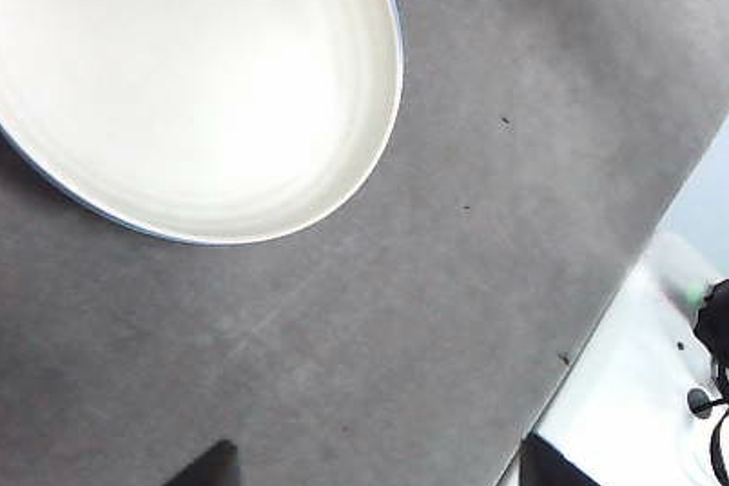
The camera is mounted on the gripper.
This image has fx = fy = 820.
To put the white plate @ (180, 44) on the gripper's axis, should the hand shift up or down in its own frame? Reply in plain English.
To aim directly at the white plate @ (180, 44), the end effector must shift, in its own frame, up.
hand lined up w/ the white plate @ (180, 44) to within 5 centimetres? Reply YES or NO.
NO
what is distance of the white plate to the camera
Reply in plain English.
The distance between the lens and the white plate is 40.4 centimetres.
